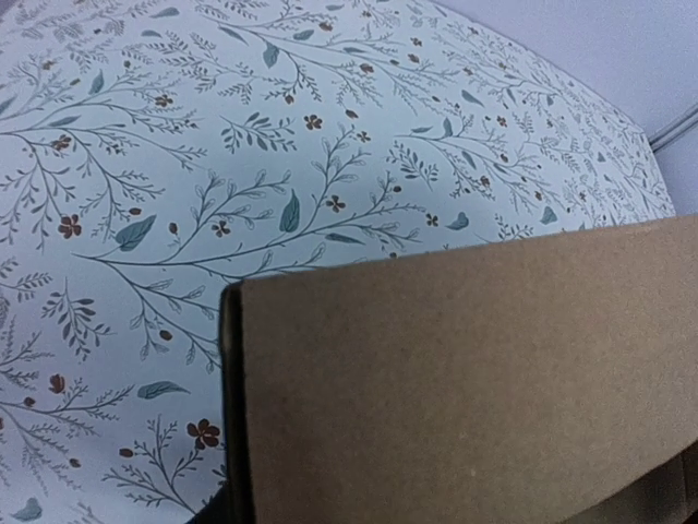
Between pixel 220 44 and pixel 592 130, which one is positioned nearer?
pixel 220 44

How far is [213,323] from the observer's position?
219 mm

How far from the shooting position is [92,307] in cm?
19.5

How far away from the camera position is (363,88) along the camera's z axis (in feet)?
1.100

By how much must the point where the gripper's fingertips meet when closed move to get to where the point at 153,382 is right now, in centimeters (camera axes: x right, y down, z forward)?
(-11.6, 2.3, 10.1)

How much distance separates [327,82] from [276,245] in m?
0.174

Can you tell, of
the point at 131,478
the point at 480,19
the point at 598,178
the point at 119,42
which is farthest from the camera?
the point at 480,19

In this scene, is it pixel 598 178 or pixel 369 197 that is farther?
pixel 598 178

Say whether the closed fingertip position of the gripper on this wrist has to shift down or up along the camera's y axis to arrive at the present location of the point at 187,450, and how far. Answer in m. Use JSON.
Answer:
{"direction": "down", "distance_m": 0.062}

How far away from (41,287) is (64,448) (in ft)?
0.338

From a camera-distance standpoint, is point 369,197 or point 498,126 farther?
point 498,126

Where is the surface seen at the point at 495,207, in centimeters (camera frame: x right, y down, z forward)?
(14.3, -4.6, 33.4)

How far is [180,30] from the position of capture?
295 millimetres

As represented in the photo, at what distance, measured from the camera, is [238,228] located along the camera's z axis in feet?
0.809

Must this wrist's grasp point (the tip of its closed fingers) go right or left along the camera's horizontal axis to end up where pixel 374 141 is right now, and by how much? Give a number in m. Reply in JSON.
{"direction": "right", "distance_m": 0.025}

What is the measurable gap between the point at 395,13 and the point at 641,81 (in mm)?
523

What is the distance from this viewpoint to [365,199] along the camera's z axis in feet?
0.945

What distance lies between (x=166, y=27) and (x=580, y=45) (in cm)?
63.2

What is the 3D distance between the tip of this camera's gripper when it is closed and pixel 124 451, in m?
0.166

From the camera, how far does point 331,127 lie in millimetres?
304

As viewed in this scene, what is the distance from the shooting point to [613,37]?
449mm

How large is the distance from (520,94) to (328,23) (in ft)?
0.892

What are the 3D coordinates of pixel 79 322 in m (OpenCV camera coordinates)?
(-0.167, 0.041, 0.189)

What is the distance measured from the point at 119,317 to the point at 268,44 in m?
0.282

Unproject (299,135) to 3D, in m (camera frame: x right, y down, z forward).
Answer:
(-0.038, -0.098, 0.290)

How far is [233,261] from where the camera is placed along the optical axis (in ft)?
0.779

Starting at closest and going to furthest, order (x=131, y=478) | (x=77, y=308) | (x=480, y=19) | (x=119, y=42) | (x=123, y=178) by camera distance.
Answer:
(x=131, y=478), (x=77, y=308), (x=123, y=178), (x=119, y=42), (x=480, y=19)
